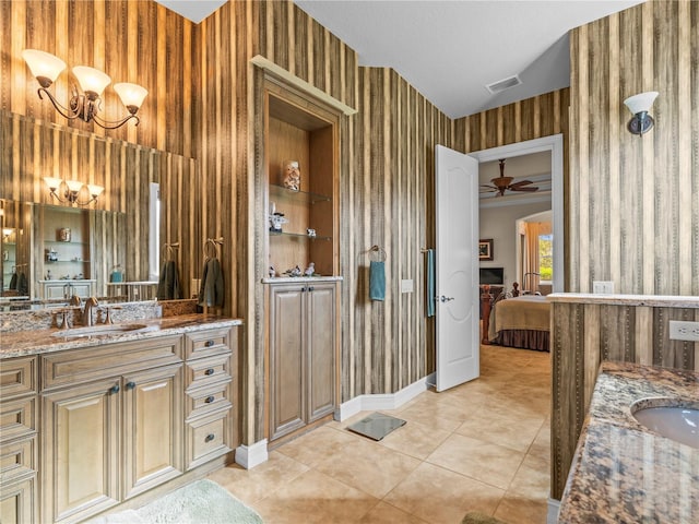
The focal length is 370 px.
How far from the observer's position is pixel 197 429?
2.11m

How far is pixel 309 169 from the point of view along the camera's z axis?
10.3 ft

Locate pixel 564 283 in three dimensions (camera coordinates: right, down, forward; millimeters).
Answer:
(2099, 208, 3594)

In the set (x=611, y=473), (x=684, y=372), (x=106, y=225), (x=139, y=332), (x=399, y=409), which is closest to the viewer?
(x=611, y=473)

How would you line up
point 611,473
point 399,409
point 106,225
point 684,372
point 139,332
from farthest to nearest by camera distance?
1. point 399,409
2. point 106,225
3. point 139,332
4. point 684,372
5. point 611,473

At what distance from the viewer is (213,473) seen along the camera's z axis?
7.21 feet

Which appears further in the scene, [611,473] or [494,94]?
[494,94]

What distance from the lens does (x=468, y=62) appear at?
10.3ft

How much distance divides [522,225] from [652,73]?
7.34 m

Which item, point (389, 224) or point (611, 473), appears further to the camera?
point (389, 224)

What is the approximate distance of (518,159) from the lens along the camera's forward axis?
6.07m

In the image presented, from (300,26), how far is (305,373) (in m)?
2.47

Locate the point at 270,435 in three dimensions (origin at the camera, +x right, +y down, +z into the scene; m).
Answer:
(-0.53, 1.15, 2.44)

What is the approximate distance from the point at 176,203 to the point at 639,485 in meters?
2.74

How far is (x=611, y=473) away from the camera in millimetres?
668

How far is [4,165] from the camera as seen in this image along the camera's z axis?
1904mm

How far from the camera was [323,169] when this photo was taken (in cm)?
302

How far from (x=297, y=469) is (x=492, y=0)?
10.6 ft

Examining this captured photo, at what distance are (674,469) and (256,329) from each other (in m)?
2.08

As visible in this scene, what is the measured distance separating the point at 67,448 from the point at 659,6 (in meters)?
3.99

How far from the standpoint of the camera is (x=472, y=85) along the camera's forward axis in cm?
352

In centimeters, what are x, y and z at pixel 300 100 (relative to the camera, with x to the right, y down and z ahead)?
(-35, -116, 265)

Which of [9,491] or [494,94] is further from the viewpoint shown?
[494,94]
